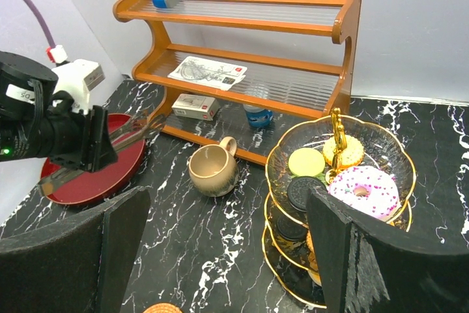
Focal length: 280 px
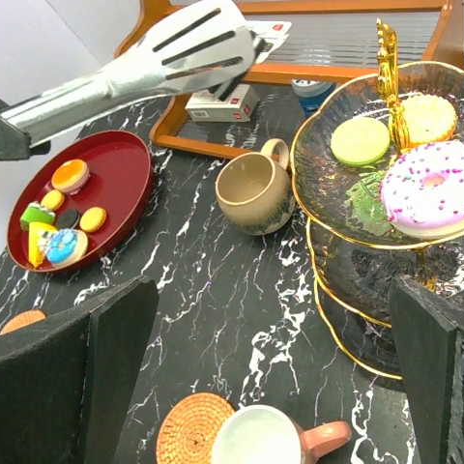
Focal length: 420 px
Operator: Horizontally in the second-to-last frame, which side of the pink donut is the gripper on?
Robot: left
